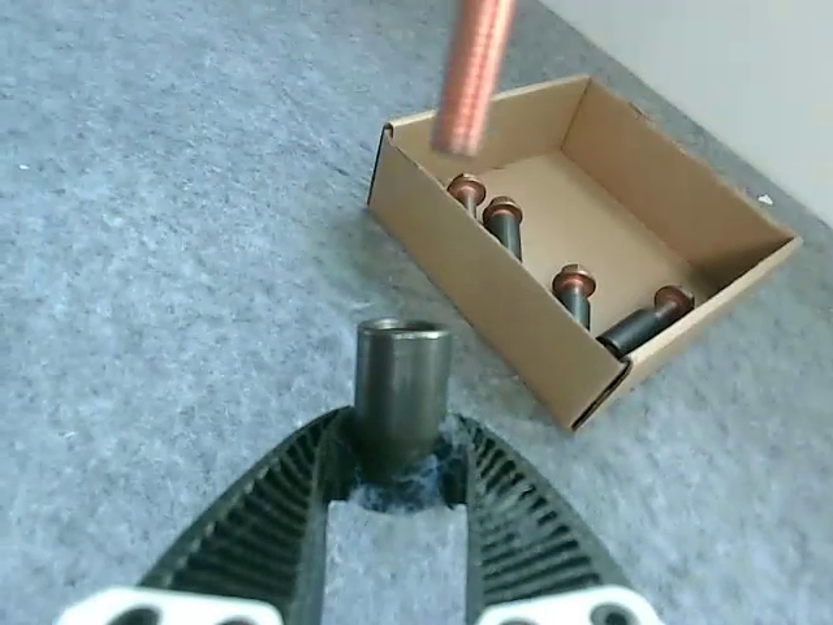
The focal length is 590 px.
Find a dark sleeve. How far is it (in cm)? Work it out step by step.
Location: (405, 386)
Edges: (395, 477), (405, 322)
Size in the image = √((405 - 395)² + (477 - 322)²) = 155 px
Real size ≈ 2.9 cm
Depth = focal length × real size / size in the image = 590 × 2.9 / 155 = 11.0 cm
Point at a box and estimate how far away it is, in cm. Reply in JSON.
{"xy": [677, 197], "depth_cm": 32.5}
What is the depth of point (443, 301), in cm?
27.1
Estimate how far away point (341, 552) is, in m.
0.19
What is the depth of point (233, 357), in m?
0.23
